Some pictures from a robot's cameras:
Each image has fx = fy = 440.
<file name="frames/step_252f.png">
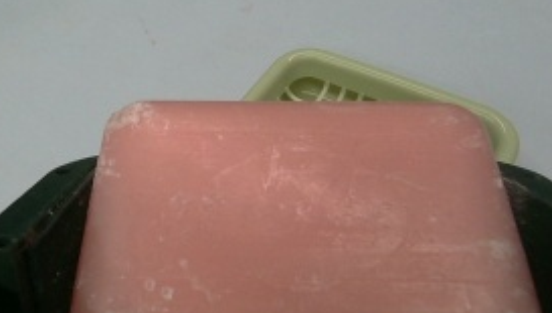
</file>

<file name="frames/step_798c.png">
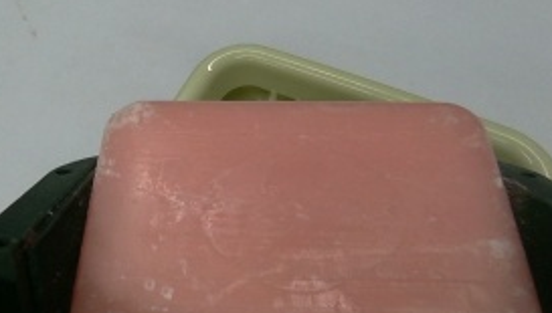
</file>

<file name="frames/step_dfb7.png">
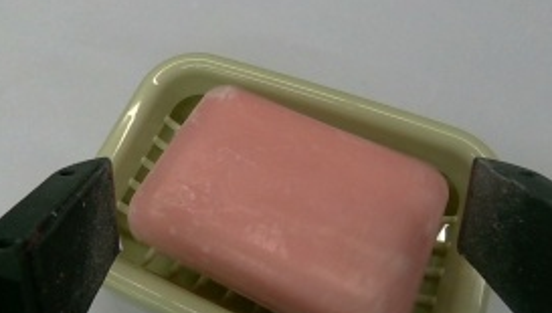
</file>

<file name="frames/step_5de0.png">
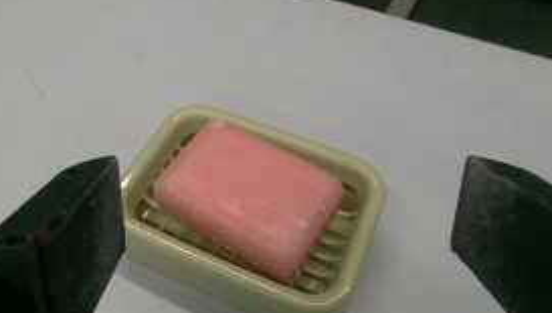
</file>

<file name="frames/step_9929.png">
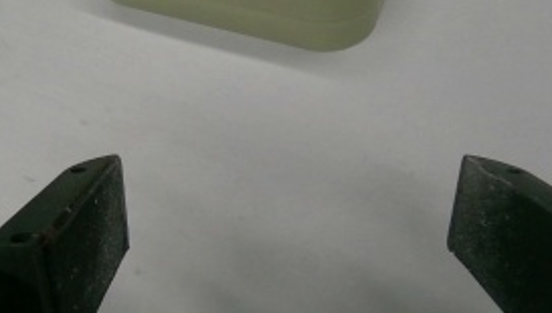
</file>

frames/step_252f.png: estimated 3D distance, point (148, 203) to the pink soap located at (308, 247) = 2.8cm
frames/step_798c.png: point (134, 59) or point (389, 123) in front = point (389, 123)
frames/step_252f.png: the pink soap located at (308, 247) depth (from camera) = 7.0cm
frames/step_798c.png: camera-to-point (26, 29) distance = 21.5cm
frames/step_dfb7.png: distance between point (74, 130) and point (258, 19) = 9.5cm
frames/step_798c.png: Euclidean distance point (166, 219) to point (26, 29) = 19.4cm
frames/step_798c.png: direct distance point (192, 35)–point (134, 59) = 2.9cm
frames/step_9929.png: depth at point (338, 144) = 14.8cm
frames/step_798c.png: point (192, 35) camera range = 20.5cm
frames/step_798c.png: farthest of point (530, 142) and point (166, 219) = point (530, 142)
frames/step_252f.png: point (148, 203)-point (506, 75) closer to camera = point (148, 203)
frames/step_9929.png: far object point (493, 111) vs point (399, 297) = point (493, 111)
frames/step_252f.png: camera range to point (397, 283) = 6.8cm
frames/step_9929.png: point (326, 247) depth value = 12.9cm
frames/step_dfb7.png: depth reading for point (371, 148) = 12.2cm
